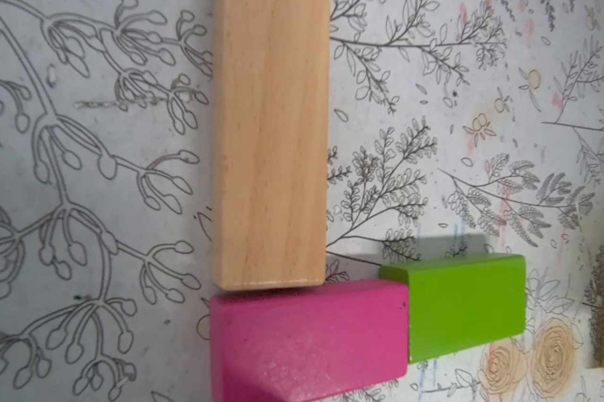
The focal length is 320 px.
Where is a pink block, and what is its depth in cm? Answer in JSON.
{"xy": [300, 344], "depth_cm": 8.6}
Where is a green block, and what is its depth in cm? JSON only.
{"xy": [467, 293], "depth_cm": 11.3}
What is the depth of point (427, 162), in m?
0.121
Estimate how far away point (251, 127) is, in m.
0.078
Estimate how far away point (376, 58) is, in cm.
10.9
